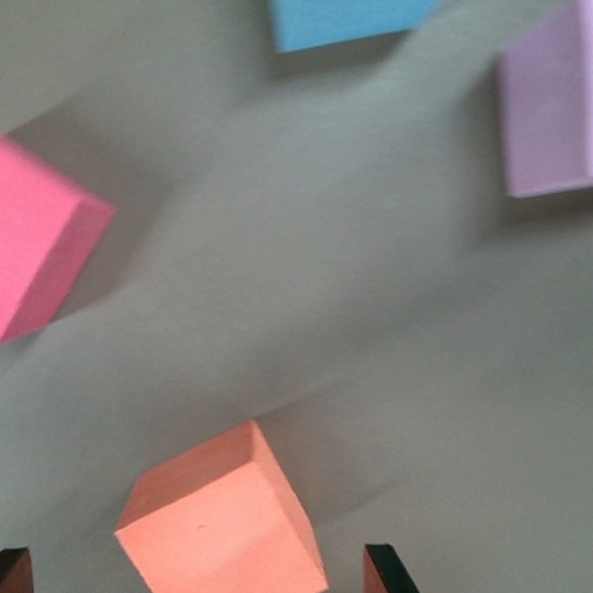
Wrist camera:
A tool is carried from the orange block at column 213, row 529 straight over to the light blue block at column 305, row 22. Does it head right or left in the picture?
Answer:
right
Would the light blue block at column 305, row 22 have a smaller row number than the orange block at column 213, row 529 in an image array where row 0 is the top?
Answer:
yes
On a slide of this picture viewed from its reverse side, which way from the orange block at column 213, row 529 is the light blue block at column 305, row 22, left or right?
Answer:
left
If you spun the picture half a turn, which of the orange block at column 213, row 529 or the light blue block at column 305, row 22 would sit higher in the frame?
Answer:
the orange block
